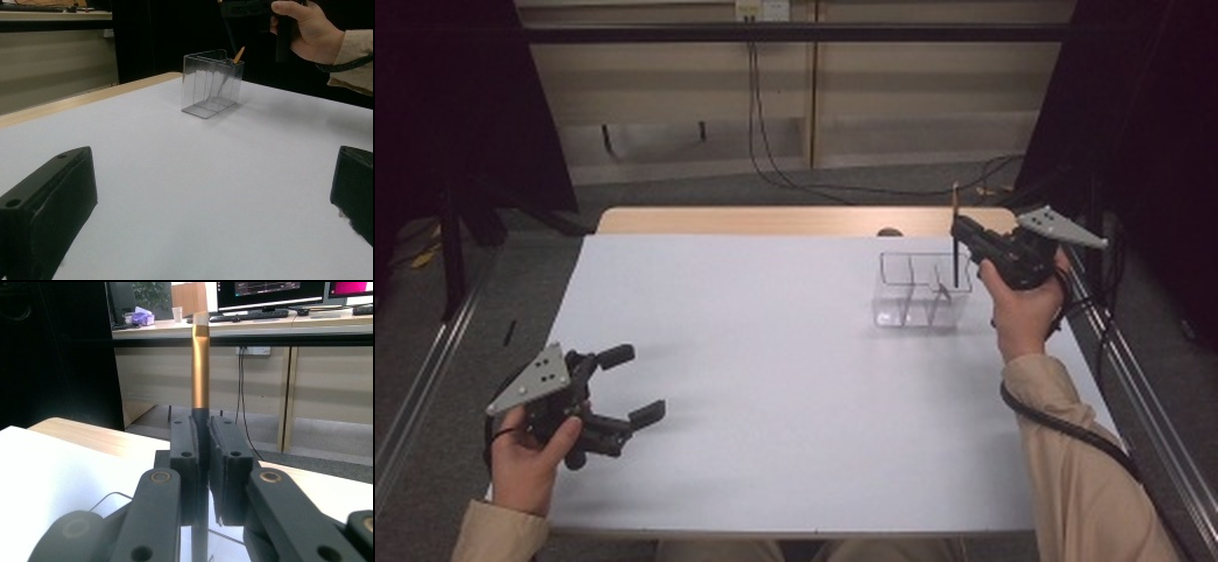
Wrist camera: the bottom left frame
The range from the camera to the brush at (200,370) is 109mm.
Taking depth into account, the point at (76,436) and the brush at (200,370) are 501mm apart.
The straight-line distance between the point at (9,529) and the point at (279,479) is 347mm.
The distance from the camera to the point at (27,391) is 1425mm.
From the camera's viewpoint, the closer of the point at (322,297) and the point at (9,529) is the point at (9,529).
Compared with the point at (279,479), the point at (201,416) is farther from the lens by 40mm.
